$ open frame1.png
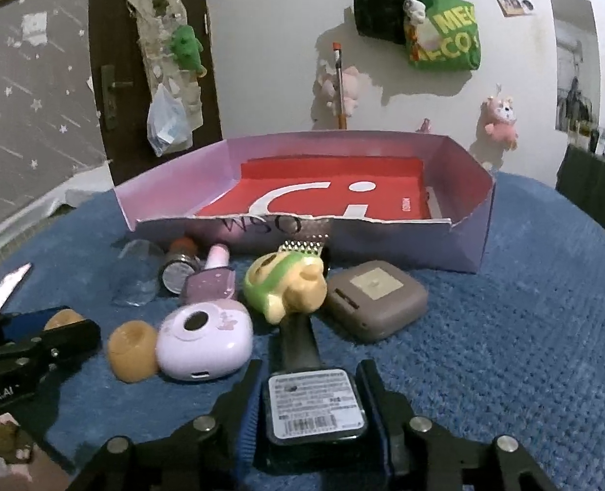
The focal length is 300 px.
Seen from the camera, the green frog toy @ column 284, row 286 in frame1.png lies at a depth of 14.9 cm.
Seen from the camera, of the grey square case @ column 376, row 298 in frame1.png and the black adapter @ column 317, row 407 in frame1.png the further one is the grey square case.
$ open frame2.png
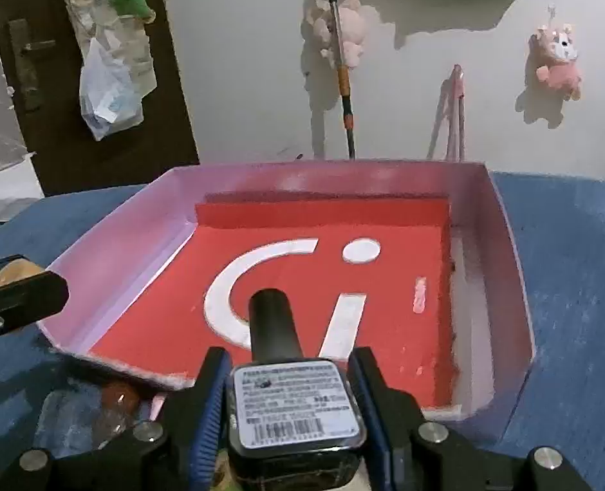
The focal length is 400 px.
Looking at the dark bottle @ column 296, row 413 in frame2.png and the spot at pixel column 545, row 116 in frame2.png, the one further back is the spot at pixel column 545, row 116 in frame2.png.
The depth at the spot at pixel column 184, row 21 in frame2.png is 133.3 cm.
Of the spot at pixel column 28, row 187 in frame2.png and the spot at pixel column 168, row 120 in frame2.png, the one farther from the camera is the spot at pixel column 168, row 120 in frame2.png.
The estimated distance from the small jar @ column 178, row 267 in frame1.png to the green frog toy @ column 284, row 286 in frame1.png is 8.5 cm.
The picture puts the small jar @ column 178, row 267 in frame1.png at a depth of 19.0 cm.
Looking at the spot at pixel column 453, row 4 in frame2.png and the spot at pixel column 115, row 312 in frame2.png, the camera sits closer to the spot at pixel column 115, row 312 in frame2.png.
